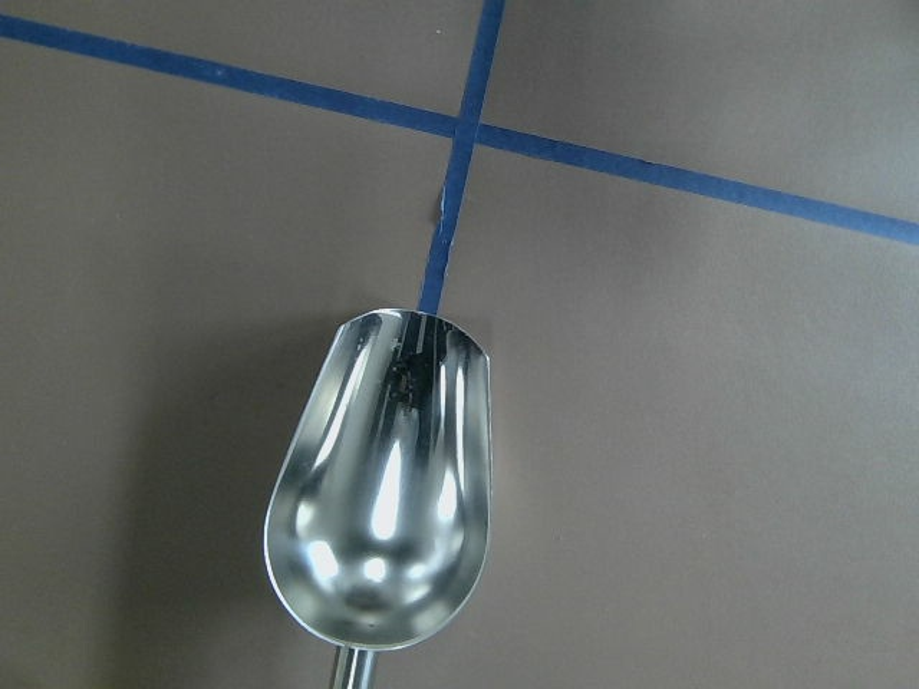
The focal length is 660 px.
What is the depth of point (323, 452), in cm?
29.8
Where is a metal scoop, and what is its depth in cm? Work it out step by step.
Location: (381, 498)
Opposite edges: (377, 312), (377, 650)
Apparent size = 650 - 312 = 338 px
Physical size ≈ 15.0 cm
Distance = focal length * physical size / apparent size = 660 * 15.0 / 338 = 29.3 cm
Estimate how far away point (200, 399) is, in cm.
32.4
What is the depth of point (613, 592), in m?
0.34
